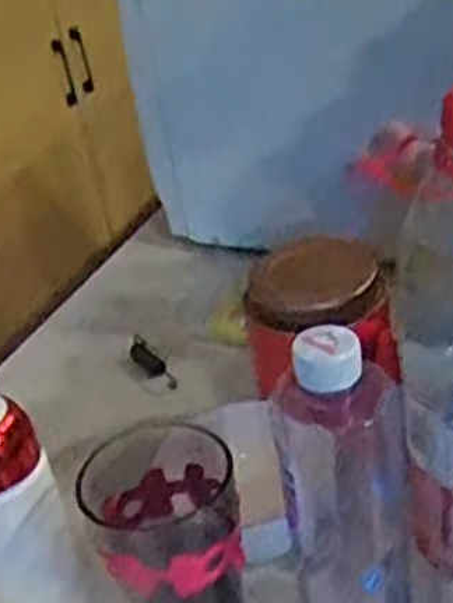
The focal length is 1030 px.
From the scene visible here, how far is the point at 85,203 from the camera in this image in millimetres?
2296

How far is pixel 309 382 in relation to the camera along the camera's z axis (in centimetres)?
47.9

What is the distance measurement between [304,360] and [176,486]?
0.549 ft

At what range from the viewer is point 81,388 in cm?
90.8

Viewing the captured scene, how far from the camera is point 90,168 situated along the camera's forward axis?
225.8 cm

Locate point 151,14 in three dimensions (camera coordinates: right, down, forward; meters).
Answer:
(-0.062, -0.241, 0.917)

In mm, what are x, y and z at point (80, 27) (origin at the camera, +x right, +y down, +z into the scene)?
(-297, -560, 2241)

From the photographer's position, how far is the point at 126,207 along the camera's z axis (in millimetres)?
2327

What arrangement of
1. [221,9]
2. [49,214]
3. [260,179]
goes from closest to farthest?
[221,9], [260,179], [49,214]

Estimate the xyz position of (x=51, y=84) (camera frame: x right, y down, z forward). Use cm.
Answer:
(-35.8, -44.2, 223.5)

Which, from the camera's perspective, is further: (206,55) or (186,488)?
(206,55)

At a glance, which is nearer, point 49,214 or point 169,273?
point 169,273

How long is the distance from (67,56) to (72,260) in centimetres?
42.5

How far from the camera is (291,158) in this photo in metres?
0.952

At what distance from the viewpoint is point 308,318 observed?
2.207ft

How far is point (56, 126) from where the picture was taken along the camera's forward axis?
2.243 m

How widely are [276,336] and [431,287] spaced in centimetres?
18.7

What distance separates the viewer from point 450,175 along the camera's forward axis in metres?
0.488

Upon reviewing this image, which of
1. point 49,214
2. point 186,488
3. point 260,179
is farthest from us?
point 49,214

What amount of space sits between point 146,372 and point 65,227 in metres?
1.462

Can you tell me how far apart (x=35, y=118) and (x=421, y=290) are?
1782 millimetres

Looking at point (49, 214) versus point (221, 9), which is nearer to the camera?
point (221, 9)

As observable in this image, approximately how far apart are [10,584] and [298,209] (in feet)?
1.611
